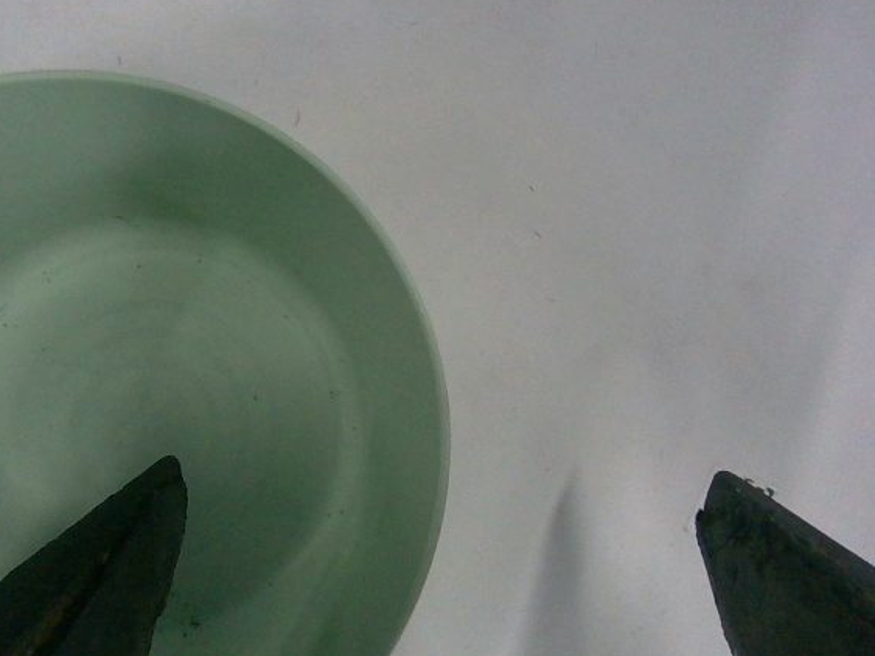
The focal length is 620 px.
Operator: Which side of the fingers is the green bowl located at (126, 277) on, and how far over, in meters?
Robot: left 0.069 m
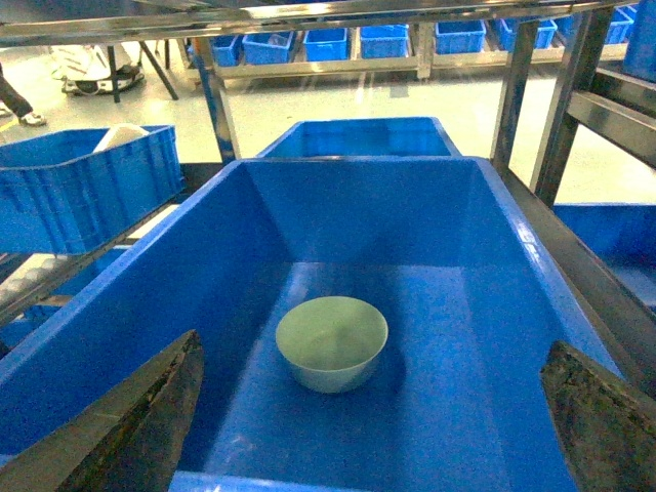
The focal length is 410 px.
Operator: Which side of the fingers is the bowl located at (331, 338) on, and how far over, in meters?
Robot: left 0.020 m
